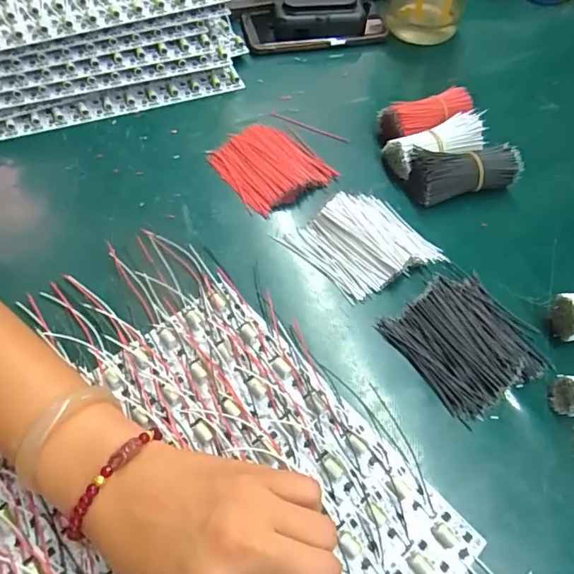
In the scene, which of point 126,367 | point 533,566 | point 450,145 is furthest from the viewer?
point 450,145

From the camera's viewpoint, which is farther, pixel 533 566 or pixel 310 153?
pixel 310 153

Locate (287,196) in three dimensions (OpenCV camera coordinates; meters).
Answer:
(0.000, -0.079, 0.413)

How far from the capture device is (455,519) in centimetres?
28.6

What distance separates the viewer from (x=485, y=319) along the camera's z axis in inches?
13.95

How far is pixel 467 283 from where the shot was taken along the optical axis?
37.2cm

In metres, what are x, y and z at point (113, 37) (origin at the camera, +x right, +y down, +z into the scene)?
(-0.170, -0.245, 0.466)

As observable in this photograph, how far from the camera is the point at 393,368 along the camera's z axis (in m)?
0.336

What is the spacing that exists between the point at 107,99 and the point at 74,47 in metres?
0.053

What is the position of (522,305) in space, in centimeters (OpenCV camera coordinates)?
(18.3, 1.4, 37.0)

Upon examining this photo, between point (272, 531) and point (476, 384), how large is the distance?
7.15 inches

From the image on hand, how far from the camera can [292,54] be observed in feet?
1.782

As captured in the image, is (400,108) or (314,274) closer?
(314,274)

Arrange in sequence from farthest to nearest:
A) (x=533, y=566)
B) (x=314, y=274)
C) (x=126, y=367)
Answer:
(x=314, y=274) → (x=126, y=367) → (x=533, y=566)

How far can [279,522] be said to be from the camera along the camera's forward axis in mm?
222

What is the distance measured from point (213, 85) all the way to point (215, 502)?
42.3 centimetres

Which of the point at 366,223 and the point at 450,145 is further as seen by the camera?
the point at 450,145

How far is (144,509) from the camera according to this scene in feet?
0.744

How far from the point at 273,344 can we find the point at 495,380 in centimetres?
15.4

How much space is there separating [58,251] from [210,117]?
204 mm

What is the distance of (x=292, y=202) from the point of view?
1.373 feet

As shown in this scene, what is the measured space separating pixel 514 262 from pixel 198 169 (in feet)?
0.939

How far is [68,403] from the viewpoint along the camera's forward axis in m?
0.251
